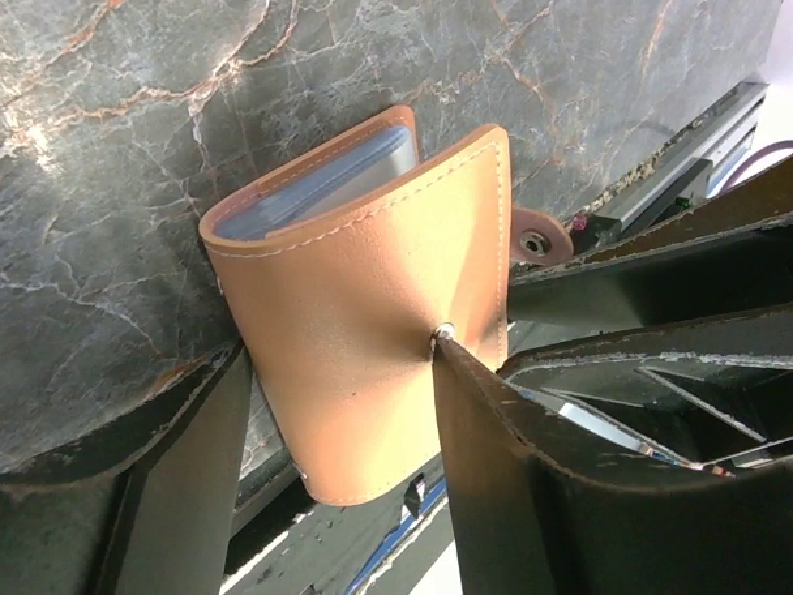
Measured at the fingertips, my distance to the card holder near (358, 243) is 4 centimeters.
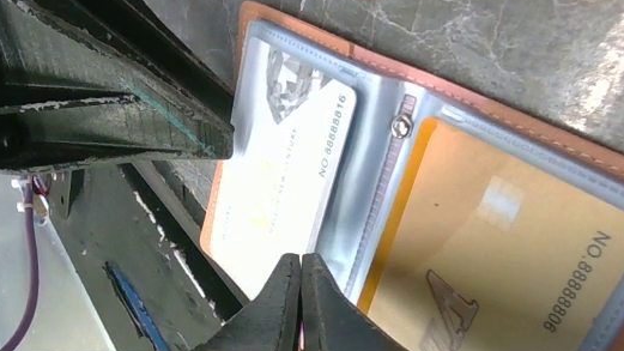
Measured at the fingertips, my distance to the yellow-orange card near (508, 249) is 6 centimeters.
